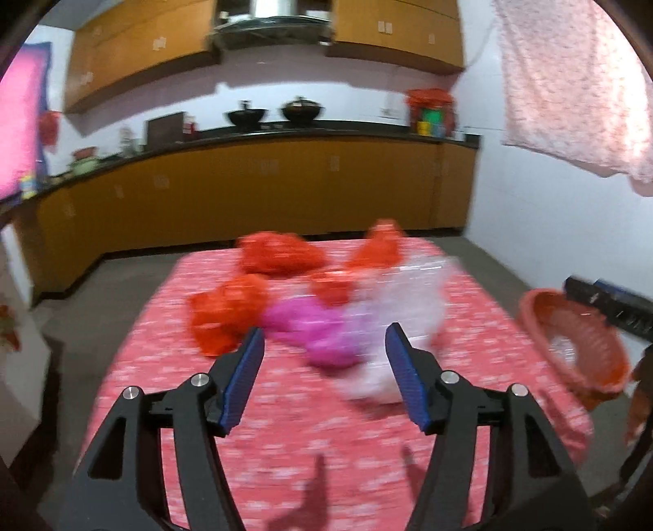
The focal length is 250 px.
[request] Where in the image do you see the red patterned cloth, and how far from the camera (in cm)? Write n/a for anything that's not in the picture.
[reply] 285,428, 18.4 centimetres
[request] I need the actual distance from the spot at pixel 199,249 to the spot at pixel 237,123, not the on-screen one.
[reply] 93.9 centimetres
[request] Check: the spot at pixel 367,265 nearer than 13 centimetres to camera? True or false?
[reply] false
